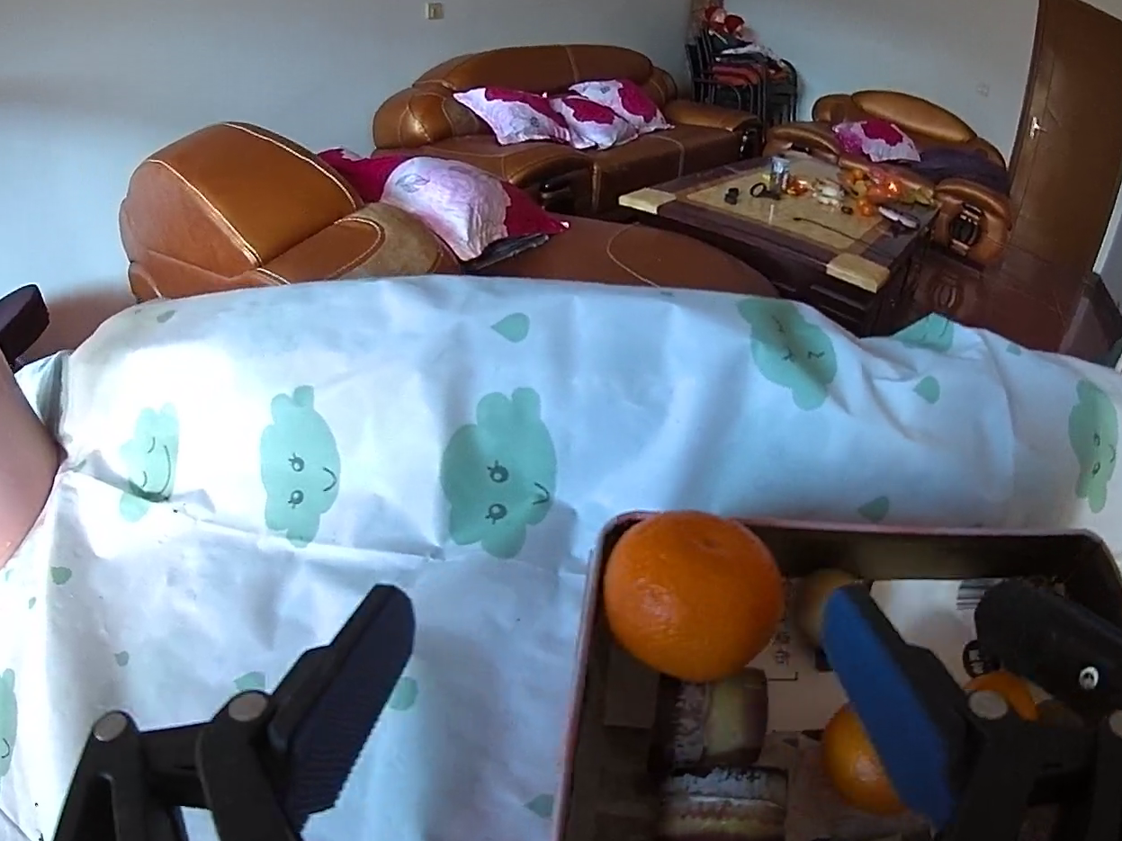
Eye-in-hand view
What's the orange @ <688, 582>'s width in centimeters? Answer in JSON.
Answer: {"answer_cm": 4.8}
